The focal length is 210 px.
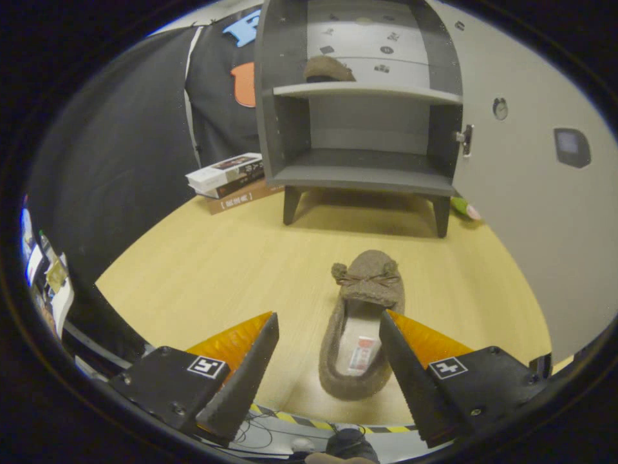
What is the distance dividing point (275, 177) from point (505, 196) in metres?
0.39

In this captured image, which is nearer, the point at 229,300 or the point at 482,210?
the point at 482,210

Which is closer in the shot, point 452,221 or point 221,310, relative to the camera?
point 221,310

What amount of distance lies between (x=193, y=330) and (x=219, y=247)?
9.07 inches

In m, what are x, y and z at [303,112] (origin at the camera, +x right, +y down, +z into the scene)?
(-0.022, -0.359, 0.471)

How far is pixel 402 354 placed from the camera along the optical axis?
0.09 meters

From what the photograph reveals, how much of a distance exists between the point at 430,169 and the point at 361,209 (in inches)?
8.22

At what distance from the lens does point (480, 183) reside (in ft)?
0.68

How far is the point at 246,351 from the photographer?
3.61 inches

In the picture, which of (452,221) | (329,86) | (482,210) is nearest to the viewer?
(482,210)

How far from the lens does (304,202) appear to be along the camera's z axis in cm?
59.2

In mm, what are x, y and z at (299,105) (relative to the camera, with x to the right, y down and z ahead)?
(-31, -361, 436)

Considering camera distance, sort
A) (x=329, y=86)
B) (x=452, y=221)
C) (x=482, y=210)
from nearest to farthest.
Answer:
(x=482, y=210) → (x=329, y=86) → (x=452, y=221)

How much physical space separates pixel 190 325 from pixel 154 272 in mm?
221

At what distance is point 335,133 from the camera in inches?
20.84

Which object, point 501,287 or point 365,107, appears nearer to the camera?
point 501,287

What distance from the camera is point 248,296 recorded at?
30.0 centimetres

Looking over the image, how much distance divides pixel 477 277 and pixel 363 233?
0.25 m

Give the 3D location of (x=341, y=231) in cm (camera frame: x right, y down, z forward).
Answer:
(6.9, -0.3, 44.7)

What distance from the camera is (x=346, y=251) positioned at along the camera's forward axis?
1.242 feet

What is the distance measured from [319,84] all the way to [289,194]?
0.27 metres

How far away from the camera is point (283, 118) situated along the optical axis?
390 mm

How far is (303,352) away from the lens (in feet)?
0.69
